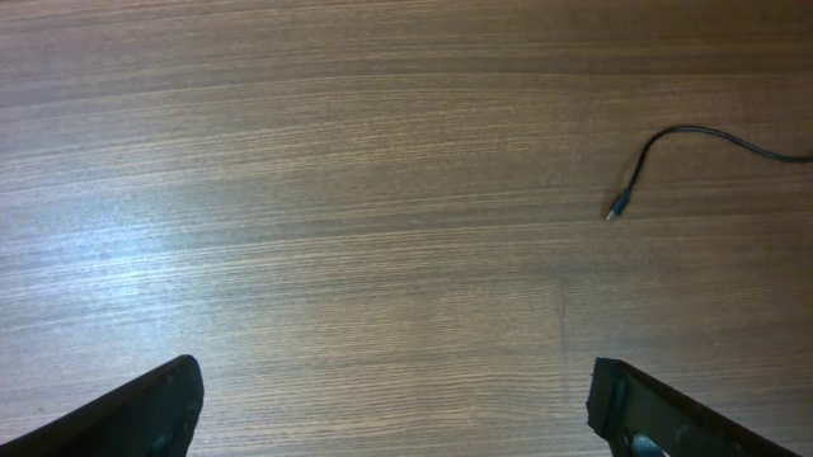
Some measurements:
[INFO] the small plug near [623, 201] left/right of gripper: Right.
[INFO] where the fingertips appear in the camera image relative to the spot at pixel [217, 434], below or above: Above.
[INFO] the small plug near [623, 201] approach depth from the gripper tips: 23.1 centimeters.
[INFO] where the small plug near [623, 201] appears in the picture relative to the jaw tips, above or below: Above.
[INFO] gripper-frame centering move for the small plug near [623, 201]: 17.2 centimeters to the right, 4.4 centimeters down.
